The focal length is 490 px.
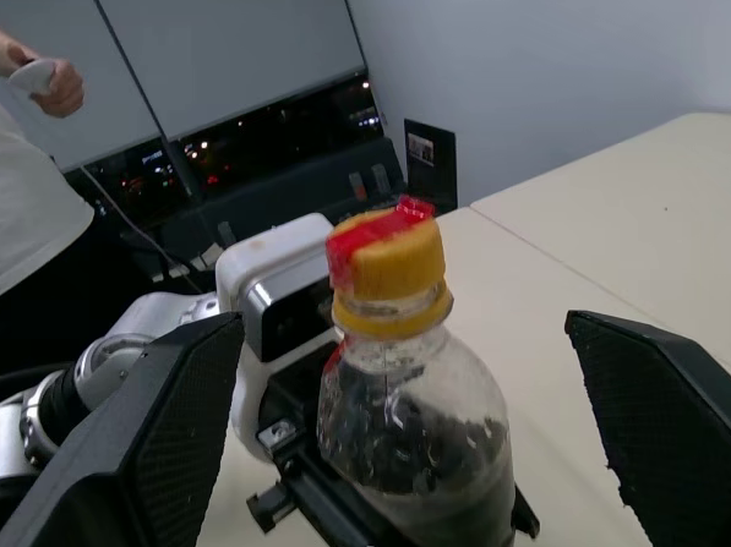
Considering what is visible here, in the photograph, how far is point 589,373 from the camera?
0.317ft

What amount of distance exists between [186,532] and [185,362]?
2.5 centimetres

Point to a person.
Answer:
(20, 170)

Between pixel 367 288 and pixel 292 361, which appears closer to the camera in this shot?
pixel 367 288

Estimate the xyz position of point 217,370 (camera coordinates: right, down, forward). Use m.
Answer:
(-0.026, 0.017, 0.084)

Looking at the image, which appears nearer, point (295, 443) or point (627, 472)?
point (627, 472)

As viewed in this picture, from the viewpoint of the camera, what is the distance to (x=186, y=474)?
7.0 centimetres

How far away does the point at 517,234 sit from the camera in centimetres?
58.7

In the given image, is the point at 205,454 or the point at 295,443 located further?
the point at 295,443

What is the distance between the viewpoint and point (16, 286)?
0.713 metres

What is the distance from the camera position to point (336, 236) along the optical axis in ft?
0.353

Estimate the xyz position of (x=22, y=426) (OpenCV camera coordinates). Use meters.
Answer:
(-0.203, 0.091, 0.281)

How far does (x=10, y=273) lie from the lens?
2.268ft

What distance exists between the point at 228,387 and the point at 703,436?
7.5cm

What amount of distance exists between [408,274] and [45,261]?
0.805m

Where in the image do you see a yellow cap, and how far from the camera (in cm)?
[388, 274], 9.9 cm

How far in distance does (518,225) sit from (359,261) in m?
0.546

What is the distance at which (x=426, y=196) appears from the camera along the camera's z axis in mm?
1013

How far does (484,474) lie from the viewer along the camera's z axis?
12.1cm
